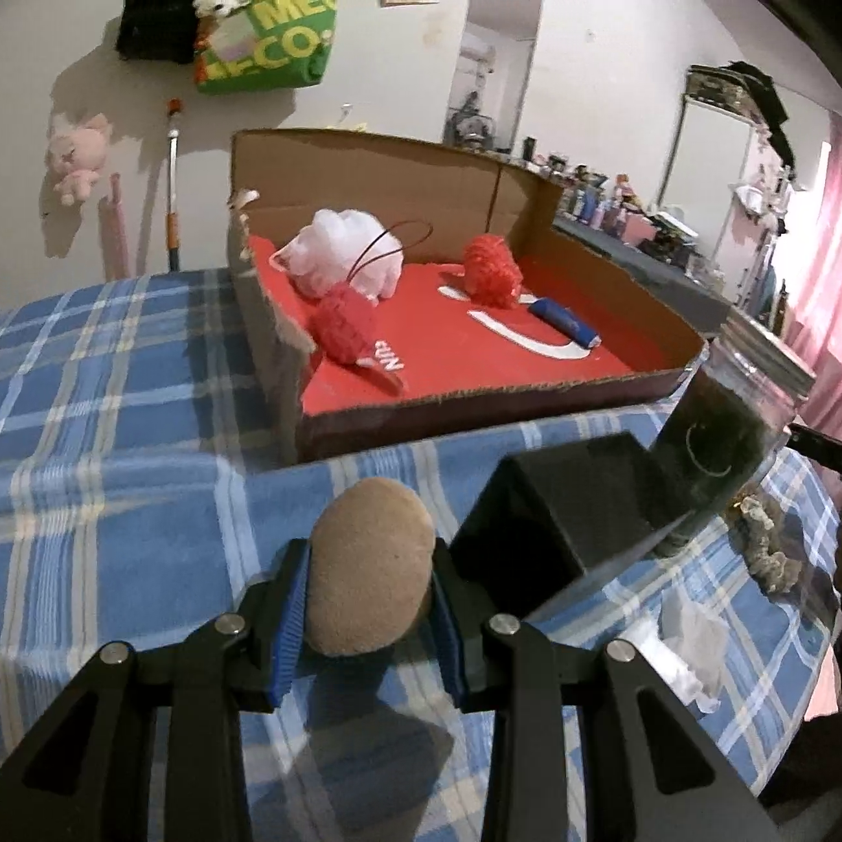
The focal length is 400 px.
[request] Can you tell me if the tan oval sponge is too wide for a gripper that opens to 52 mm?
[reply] Nope.
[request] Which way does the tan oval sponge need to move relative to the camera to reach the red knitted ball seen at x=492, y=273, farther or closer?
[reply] Farther.
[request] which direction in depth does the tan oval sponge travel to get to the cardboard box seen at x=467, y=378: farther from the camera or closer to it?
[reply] Farther.
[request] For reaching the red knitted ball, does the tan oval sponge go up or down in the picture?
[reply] Up.
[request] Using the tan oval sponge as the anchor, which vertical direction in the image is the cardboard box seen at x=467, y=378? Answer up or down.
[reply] Up.
